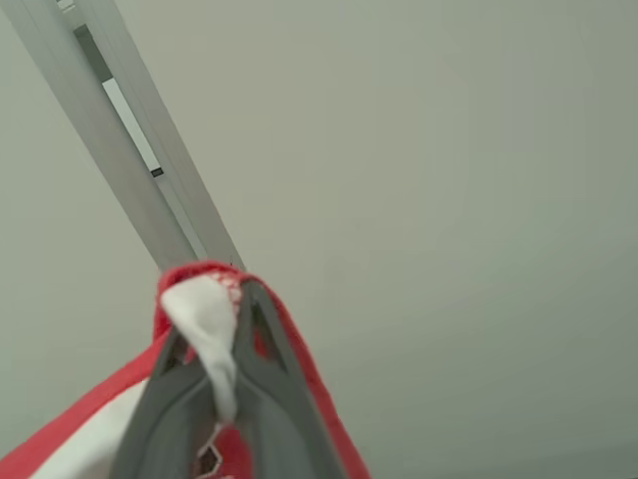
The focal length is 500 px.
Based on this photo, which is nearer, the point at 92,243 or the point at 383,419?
the point at 92,243

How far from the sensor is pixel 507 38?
40.8 cm

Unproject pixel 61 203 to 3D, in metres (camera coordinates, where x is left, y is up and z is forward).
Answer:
(0.251, 0.036, 0.460)

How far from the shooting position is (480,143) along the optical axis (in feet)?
1.458

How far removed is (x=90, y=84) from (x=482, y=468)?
600 mm

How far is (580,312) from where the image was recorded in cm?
52.5

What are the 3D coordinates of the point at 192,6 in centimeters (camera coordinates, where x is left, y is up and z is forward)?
(9.7, 18.1, 38.5)

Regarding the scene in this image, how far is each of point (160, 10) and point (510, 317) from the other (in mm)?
421

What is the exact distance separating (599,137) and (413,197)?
14.2 centimetres

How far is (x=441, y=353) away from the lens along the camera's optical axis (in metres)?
0.550

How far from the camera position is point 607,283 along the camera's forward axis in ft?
1.675

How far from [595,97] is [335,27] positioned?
0.202 metres

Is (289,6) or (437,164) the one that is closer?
(289,6)

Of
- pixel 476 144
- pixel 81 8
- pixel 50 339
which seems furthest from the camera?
pixel 50 339

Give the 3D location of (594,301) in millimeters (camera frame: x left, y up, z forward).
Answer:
(-248, -58, 520)

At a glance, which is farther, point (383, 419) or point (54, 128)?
point (383, 419)

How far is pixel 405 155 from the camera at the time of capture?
1.468ft

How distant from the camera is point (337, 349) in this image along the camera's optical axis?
0.548 metres

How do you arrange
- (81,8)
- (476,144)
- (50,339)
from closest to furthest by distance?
1. (81,8)
2. (476,144)
3. (50,339)

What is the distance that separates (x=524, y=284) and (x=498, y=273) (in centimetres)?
2.6

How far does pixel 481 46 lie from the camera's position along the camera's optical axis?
40.9 centimetres

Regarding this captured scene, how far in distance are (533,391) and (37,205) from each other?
54.4cm

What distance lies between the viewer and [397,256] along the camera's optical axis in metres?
0.494
